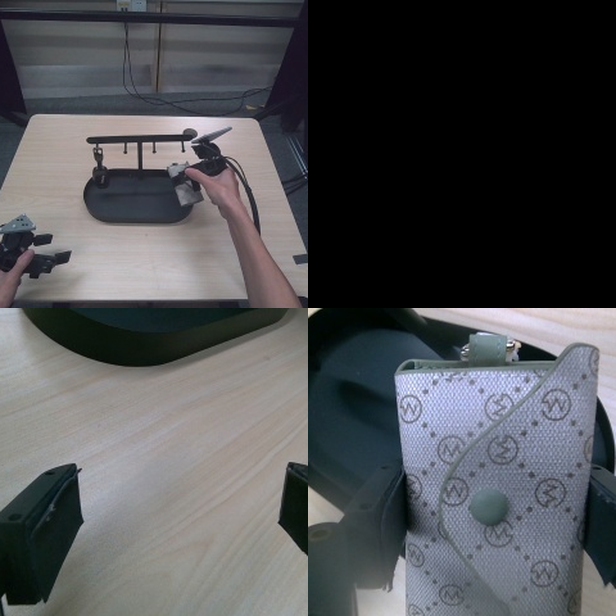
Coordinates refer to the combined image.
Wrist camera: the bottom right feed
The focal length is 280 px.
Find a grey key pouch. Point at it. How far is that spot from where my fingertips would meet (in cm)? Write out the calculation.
Where the fingertips would meet: pixel (484, 477), depth ≈ 11.2 cm
Grey key pouch: pixel (499, 501), depth ≈ 7.7 cm
Forward = object depth - fingertip depth = 7.7 - 11.2 = -3.5 cm
Right of the fingertips ≈ 0.1 cm
Down from the fingertips ≈ 0.4 cm
Distance = sqrt(forward^2 + right^2 + down^2) = sqrt((-3.5)^2 + 0.1^2 + 0.4^2) = 3.5 cm
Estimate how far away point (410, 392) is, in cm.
7.7
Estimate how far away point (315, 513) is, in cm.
25.7
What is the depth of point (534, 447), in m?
0.075
